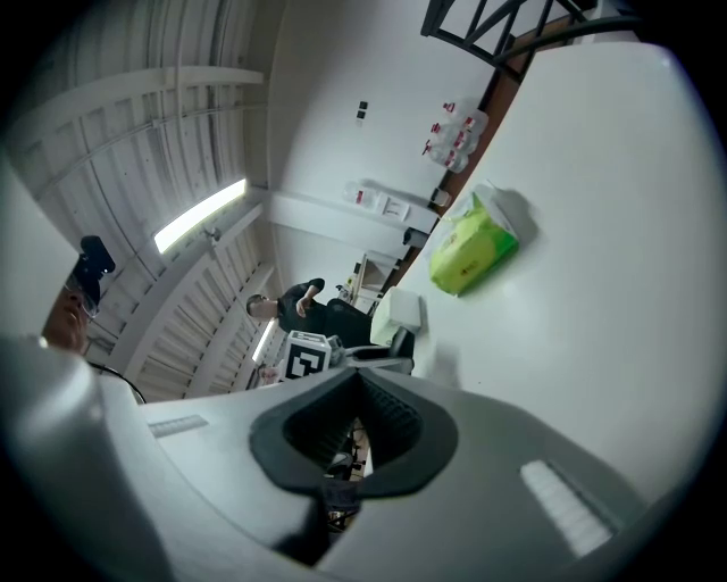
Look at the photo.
Report the depth value at the point at x=390, y=184. In feet, please.
7.2

How far is the point at x=259, y=280 from where the picture was taken (feet)?
10.8

Depth estimate for the point at x=253, y=360, please. In feet, please.
11.1

